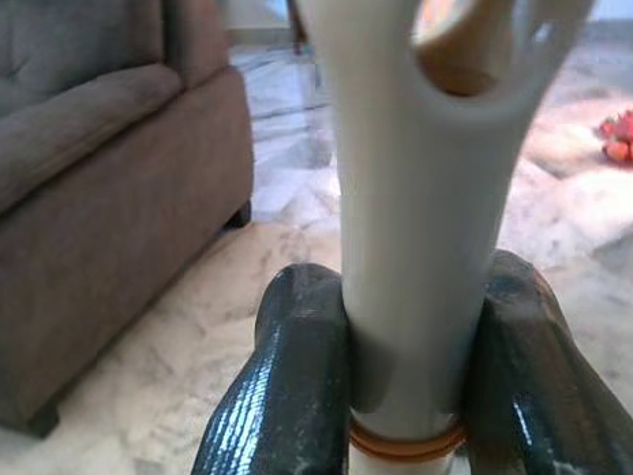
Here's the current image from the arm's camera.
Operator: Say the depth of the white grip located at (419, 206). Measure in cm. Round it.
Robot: approx. 6 centimetres
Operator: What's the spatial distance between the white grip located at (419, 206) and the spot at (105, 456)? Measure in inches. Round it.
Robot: approx. 45 inches
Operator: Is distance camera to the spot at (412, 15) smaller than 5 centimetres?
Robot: nope
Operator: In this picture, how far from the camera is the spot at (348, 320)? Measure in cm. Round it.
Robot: approx. 8 centimetres
